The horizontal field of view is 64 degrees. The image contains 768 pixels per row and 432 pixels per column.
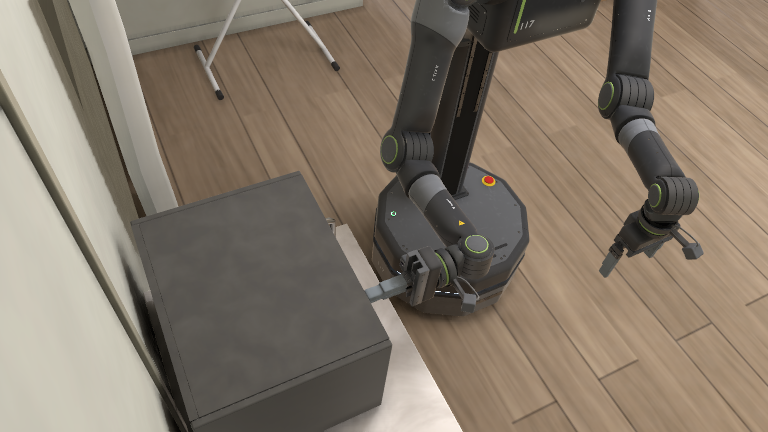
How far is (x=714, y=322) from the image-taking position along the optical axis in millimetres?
2145

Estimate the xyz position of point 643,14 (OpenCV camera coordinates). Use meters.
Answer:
(0.535, -0.415, 1.255)

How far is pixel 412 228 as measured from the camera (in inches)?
77.72

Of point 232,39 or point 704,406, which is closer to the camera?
point 704,406

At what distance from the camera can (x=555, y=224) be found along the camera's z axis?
2.366m

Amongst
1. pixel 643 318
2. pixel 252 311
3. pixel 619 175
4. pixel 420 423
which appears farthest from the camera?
pixel 619 175

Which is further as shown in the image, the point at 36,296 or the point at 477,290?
the point at 477,290

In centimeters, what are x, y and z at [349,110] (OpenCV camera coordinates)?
(-15.2, -46.4, 267.8)

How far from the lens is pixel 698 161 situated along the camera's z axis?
104.07 inches

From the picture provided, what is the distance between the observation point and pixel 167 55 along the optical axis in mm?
2816

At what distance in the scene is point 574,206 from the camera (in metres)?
2.430

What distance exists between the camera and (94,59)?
39.48 inches

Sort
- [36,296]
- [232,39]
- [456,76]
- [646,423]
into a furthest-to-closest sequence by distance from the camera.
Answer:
1. [232,39]
2. [646,423]
3. [456,76]
4. [36,296]

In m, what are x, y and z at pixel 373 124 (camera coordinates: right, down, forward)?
(-0.045, -0.396, 2.635)

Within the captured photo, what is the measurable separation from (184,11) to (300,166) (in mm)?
976

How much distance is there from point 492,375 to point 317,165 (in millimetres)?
1073

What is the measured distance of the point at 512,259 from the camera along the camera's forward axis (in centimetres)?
193.3

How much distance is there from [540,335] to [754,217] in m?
1.124

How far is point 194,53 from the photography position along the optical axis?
283.9 cm

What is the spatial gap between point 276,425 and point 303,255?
26.6cm

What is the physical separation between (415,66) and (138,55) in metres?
2.053

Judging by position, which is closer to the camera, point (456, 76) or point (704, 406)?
point (456, 76)

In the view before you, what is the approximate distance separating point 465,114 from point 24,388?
5.119 feet
